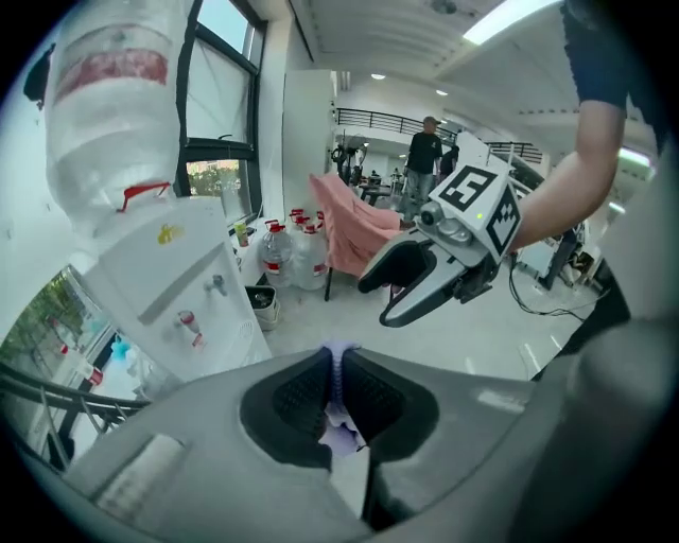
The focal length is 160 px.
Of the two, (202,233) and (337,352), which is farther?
(202,233)

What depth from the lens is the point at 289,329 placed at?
96.2 cm

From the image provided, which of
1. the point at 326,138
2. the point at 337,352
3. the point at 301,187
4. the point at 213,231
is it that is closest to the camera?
the point at 337,352

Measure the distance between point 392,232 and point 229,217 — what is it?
1345 millimetres

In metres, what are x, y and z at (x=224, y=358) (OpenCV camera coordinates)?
(-0.302, 0.249, 0.352)

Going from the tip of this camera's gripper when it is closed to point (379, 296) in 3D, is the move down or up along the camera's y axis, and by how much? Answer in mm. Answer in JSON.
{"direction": "down", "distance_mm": 177}

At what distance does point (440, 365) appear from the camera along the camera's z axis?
2.532 ft

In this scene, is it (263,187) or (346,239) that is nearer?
(346,239)

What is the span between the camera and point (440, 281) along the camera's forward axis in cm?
13.1

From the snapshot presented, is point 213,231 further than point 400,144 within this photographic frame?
No

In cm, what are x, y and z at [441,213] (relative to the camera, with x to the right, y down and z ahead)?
(11.5, -5.9, 14.9)

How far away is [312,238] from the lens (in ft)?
3.537

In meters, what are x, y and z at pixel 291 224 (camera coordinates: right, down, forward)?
(-0.356, -0.359, 1.255)

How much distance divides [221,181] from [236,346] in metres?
1.295

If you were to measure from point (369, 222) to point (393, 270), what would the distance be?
1.146 meters

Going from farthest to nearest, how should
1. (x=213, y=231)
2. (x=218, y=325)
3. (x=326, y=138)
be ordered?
(x=326, y=138) > (x=218, y=325) > (x=213, y=231)

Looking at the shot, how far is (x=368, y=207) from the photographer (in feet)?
4.254

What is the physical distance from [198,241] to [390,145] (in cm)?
592.2

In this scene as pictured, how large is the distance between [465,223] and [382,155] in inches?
229.42

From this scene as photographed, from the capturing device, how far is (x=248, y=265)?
103.3 centimetres

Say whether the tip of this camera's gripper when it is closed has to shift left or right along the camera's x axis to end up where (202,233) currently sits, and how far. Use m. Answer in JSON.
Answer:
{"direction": "left", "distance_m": 0.263}

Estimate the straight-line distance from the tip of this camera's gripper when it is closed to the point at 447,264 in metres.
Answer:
0.118

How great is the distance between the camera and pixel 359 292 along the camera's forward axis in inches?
51.06

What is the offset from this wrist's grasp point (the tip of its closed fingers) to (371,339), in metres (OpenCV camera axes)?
(0.223, 0.396, 0.828)

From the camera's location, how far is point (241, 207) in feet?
4.631

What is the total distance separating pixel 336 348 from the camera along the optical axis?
3.86 inches

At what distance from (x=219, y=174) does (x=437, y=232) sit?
149.7 centimetres
